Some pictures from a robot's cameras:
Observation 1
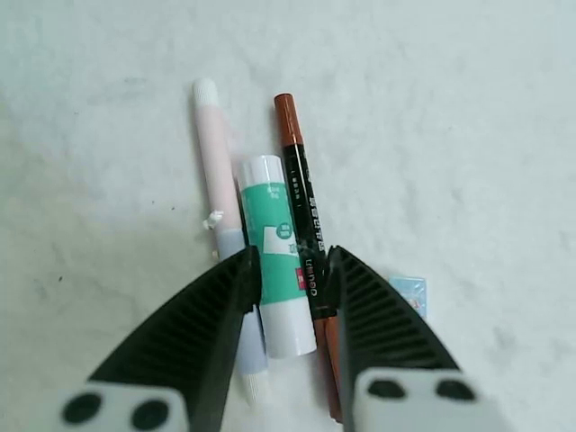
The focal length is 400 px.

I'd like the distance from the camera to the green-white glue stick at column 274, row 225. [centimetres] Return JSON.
{"value_cm": 16.9}
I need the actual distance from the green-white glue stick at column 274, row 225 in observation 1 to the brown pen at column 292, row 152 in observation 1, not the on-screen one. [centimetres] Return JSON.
{"value_cm": 3.6}
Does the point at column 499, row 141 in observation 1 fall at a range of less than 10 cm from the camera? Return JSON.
{"value": false}
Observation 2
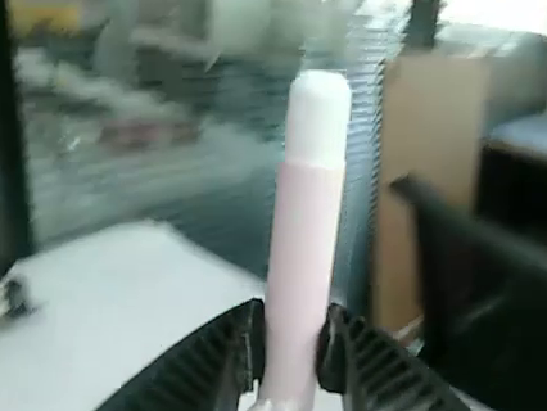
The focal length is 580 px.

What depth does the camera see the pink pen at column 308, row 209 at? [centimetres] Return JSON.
{"value_cm": 12.3}
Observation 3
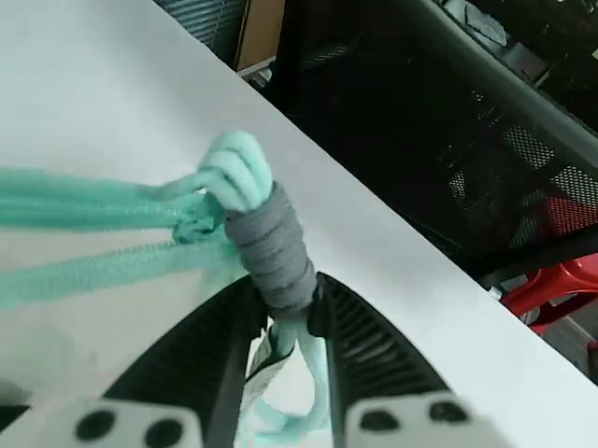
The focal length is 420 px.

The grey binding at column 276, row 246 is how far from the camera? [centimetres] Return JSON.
{"value_cm": 11.3}
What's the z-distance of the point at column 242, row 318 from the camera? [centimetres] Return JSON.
{"value_cm": 11.1}
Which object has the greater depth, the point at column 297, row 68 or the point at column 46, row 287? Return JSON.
{"value": "point at column 297, row 68"}
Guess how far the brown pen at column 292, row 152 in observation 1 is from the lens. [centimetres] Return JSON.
{"value_cm": 18.3}
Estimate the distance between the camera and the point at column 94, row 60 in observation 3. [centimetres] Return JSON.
{"value_cm": 39.1}
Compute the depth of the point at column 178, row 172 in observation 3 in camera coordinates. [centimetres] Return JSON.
{"value_cm": 36.3}
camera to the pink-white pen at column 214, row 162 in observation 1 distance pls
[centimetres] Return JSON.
{"value_cm": 18.5}
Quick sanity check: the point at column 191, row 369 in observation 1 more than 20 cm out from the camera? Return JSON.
{"value": false}
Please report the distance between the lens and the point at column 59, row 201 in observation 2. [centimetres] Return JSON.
{"value_cm": 81.4}
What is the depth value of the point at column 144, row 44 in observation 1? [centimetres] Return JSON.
{"value_cm": 20.1}
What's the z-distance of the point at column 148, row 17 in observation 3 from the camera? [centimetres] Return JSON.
{"value_cm": 45.0}
